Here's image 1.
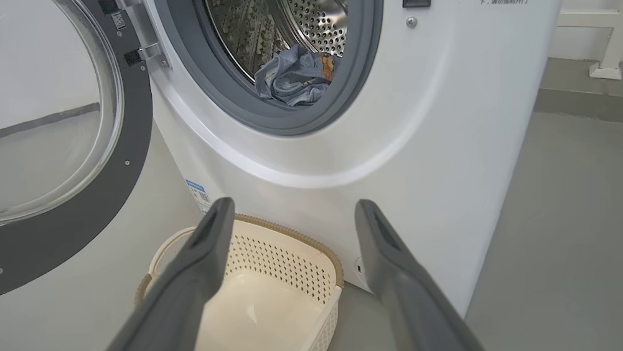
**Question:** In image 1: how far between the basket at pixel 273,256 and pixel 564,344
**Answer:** 42.1 cm.

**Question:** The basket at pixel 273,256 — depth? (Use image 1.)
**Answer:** 53.4 cm.

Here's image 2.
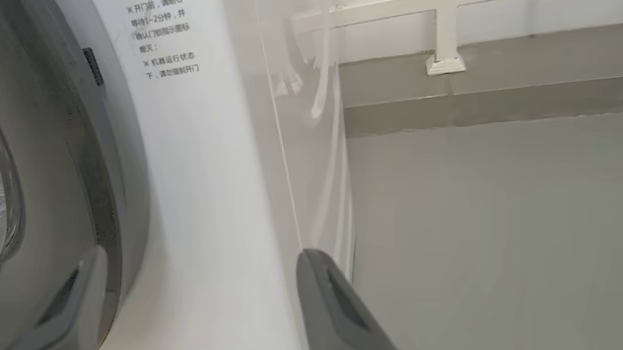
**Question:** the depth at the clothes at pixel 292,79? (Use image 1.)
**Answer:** 42.9 cm.

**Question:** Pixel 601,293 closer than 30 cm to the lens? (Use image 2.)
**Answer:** No.

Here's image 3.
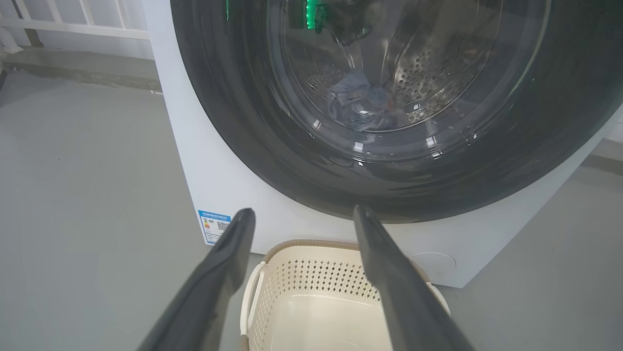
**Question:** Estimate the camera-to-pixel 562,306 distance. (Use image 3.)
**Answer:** 51.3 cm.

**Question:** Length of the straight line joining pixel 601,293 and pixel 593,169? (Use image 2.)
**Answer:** 26.1 cm.

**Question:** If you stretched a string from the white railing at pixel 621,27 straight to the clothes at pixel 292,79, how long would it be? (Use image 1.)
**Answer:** 81.2 cm.

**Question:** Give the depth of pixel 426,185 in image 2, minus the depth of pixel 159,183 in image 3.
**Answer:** 16.7 cm.

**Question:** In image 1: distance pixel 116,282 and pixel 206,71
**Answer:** 48.9 cm.

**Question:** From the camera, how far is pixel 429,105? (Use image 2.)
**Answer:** 95.1 cm.

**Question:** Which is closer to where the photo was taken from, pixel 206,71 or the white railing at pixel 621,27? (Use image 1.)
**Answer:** Pixel 206,71.

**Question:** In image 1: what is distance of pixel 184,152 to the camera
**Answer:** 56.5 cm.

